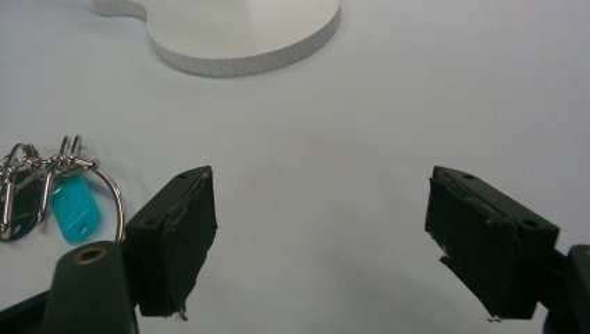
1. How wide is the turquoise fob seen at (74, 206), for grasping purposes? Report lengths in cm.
2.0 cm
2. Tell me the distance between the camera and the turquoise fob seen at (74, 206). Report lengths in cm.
15.9 cm
